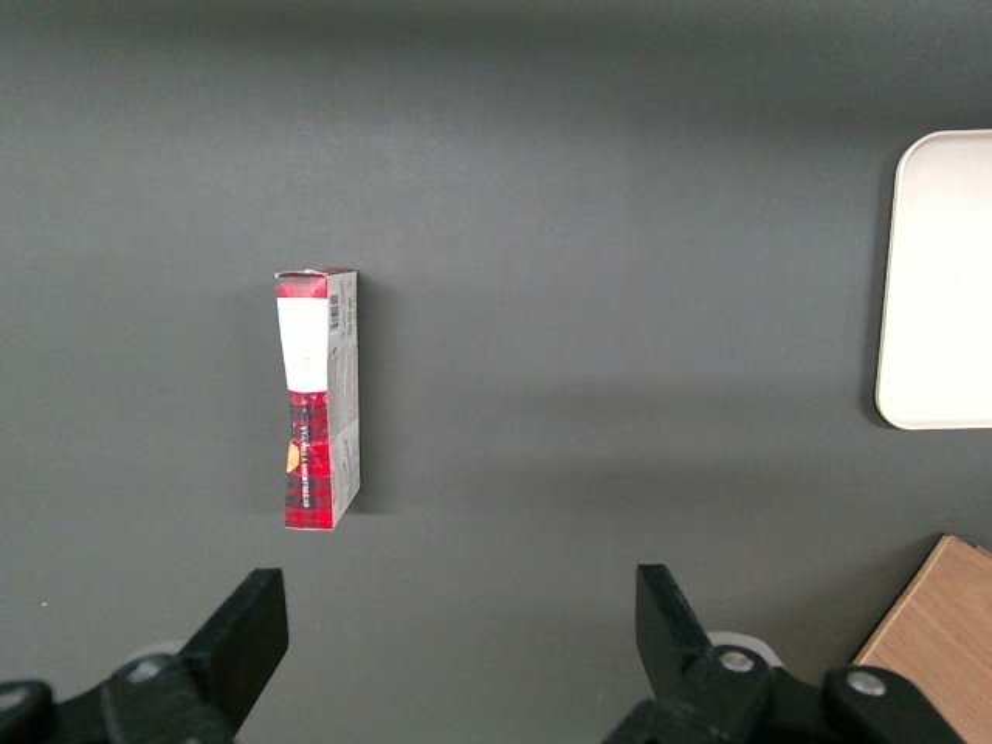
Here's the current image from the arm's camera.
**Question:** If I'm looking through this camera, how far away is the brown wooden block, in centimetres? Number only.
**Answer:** 54.6

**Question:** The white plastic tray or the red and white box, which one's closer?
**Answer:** red and white box

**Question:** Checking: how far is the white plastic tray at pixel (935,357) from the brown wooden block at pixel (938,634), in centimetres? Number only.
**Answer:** 25.3

